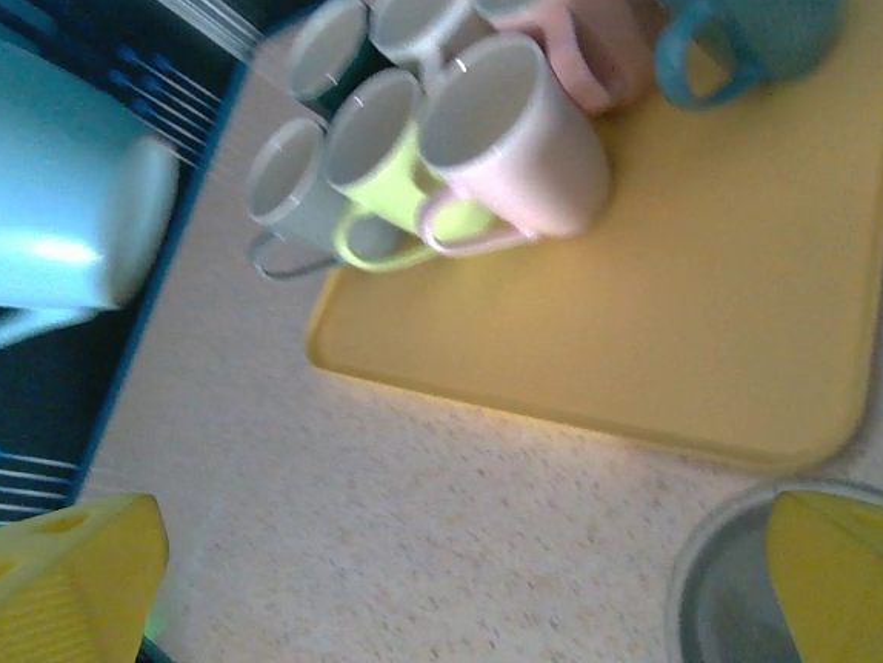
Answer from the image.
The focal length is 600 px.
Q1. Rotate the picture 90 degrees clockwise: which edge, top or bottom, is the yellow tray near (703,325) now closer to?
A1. Bottom.

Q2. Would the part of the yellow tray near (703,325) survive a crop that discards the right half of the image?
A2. No.

